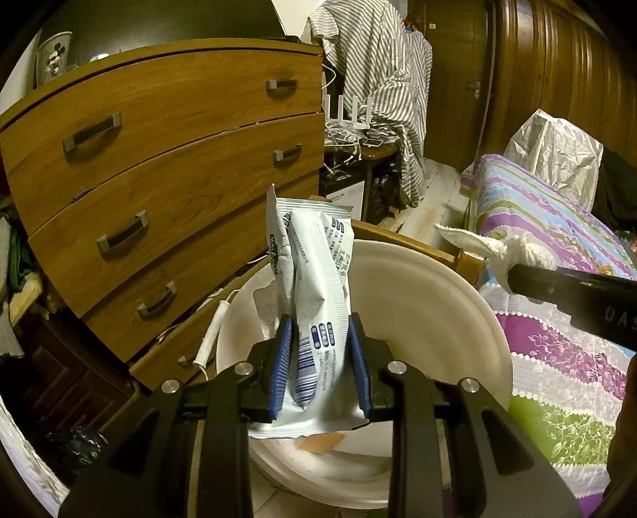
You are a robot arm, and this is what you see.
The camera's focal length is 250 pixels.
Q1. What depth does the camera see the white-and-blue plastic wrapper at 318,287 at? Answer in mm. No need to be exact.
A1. approx. 107 millimetres

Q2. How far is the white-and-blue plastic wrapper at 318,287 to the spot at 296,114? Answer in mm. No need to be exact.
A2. approx. 614 millimetres

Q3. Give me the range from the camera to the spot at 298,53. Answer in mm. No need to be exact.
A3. approx. 453 millimetres

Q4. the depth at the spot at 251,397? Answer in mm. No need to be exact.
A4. approx. 66 millimetres

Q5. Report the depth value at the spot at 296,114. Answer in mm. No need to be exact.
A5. approx. 561 millimetres

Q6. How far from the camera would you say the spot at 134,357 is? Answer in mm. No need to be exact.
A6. approx. 427 millimetres

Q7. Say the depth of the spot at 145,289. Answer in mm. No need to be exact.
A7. approx. 408 millimetres

